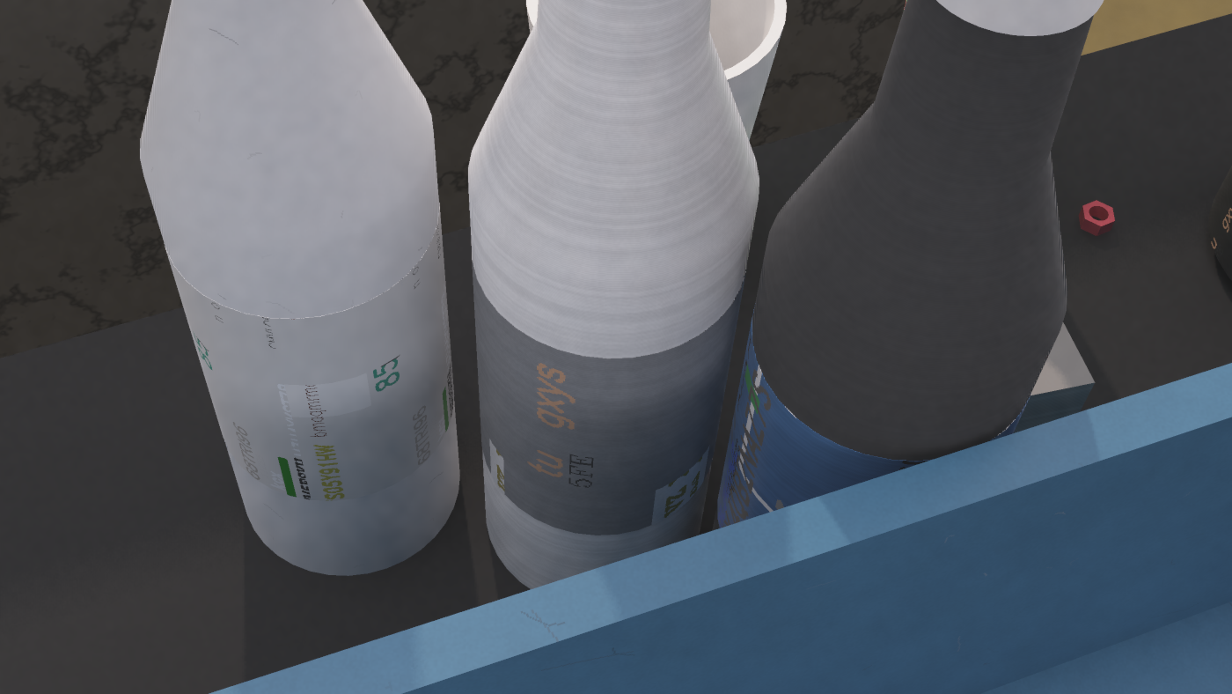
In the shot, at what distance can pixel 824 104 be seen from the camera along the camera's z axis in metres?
0.94

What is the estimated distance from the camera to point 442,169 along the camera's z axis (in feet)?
2.81

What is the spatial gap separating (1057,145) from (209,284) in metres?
0.31

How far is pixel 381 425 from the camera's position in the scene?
14.27 inches

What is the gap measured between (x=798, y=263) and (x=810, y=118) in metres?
0.68

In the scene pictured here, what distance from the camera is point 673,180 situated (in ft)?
0.95

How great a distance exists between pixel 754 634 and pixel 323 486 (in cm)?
12.2

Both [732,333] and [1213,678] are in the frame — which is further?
[1213,678]

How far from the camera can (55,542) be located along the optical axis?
41.6 centimetres

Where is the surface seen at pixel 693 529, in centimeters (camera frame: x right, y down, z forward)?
(2.1, 4.8, 40.9)

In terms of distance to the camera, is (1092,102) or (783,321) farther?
(1092,102)

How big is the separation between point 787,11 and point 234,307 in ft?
1.97

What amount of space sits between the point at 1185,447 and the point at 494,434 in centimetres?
15.5

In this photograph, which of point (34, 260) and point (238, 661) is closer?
point (238, 661)

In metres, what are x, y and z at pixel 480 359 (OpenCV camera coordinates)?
(-0.031, 0.003, 0.355)

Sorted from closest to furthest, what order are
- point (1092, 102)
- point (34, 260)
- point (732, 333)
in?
point (732, 333) < point (1092, 102) < point (34, 260)

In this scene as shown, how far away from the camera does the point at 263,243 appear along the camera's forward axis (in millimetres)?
302

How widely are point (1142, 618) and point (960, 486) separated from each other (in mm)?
130

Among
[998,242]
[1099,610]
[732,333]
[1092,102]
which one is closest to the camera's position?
[998,242]

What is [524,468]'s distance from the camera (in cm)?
36.5

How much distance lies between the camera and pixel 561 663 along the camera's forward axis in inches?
11.19

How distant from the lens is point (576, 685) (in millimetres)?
295

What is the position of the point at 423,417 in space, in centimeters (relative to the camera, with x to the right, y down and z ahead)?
(-4.7, 1.7, 37.5)
